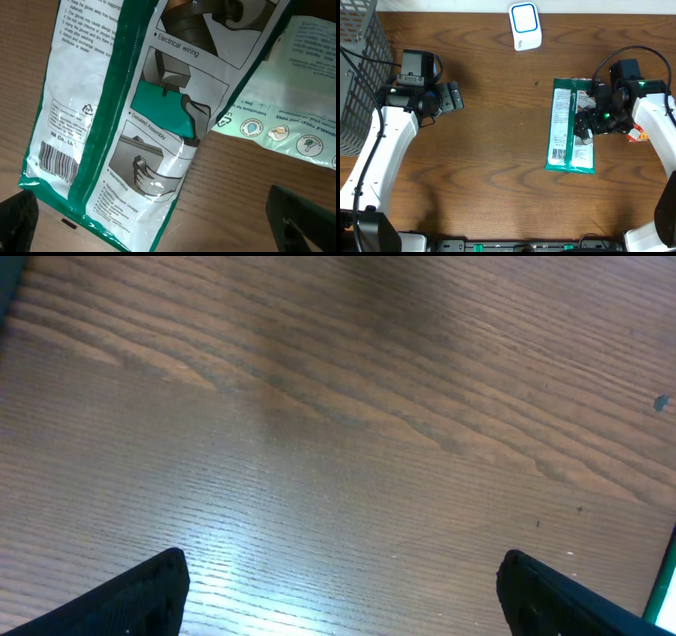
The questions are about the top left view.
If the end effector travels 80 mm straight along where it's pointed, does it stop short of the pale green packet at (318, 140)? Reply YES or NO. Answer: NO.
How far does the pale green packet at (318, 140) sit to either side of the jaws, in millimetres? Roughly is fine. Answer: right: 98
